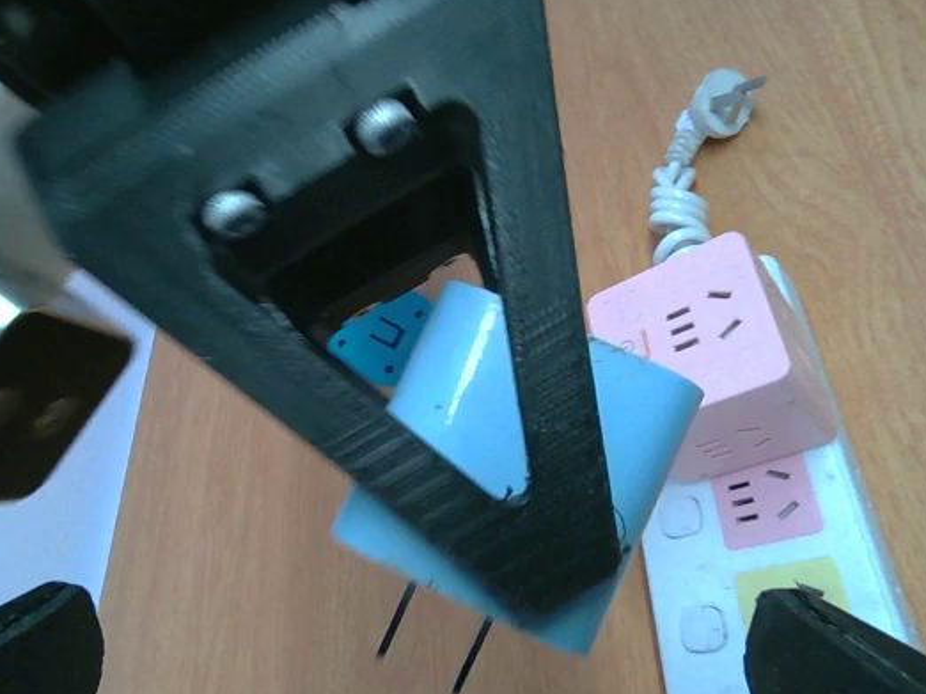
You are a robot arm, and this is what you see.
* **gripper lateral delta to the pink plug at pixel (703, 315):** 3.5 in right
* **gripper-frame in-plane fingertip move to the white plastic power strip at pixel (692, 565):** 3.9 in right / 4.0 in down
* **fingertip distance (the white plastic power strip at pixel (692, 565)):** 7.6 in
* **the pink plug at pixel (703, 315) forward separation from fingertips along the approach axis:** 5.7 in
